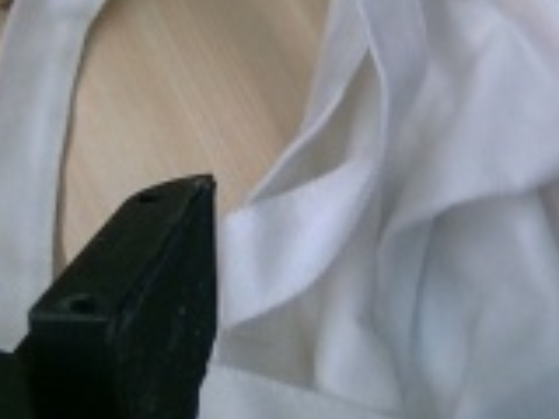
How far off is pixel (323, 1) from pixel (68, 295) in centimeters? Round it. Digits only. 18
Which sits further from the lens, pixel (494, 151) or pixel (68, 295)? pixel (494, 151)
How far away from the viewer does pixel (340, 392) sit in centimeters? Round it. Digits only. 18
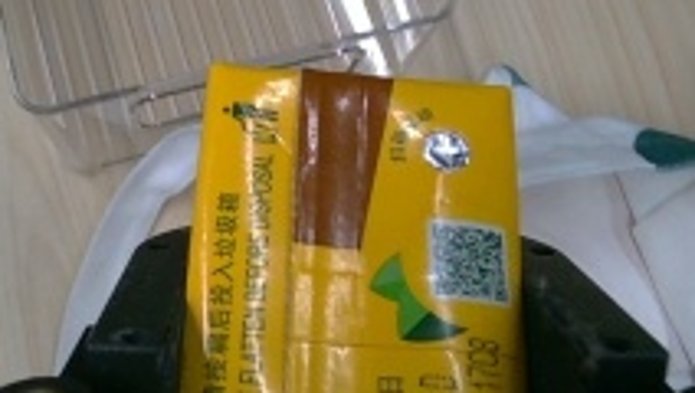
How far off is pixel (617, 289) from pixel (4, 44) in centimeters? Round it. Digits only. 28
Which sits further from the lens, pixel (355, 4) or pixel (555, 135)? pixel (355, 4)
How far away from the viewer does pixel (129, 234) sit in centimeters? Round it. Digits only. 29
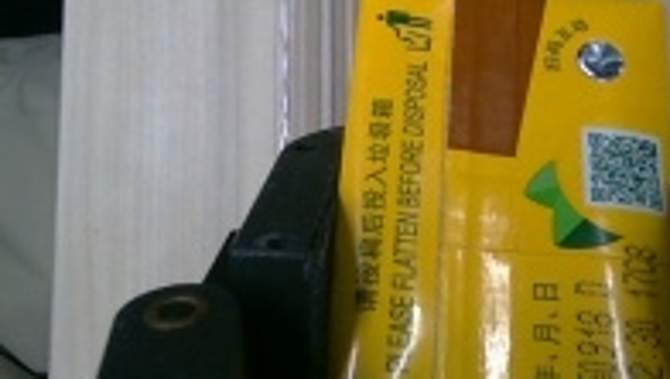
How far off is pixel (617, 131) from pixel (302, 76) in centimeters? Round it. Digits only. 19
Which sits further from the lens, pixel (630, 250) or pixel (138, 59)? pixel (138, 59)
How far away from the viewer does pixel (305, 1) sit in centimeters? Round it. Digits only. 26
